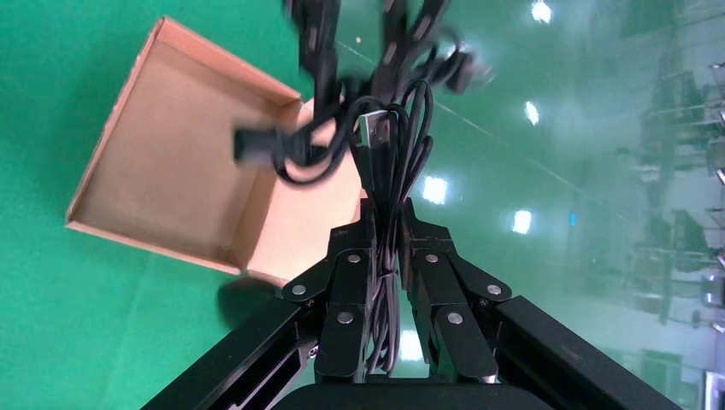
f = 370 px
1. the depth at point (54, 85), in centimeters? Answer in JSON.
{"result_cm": 37.7}
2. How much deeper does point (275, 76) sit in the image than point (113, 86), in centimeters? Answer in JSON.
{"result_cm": 11.9}
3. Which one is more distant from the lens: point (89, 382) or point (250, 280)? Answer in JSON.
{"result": "point (250, 280)"}
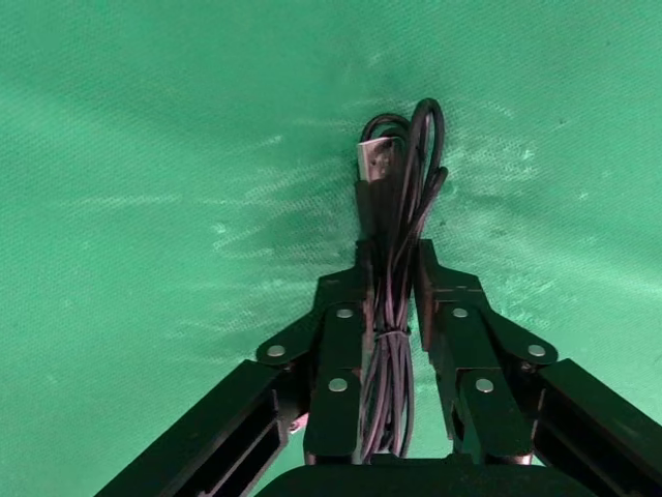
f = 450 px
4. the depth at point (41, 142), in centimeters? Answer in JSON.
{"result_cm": 14.4}
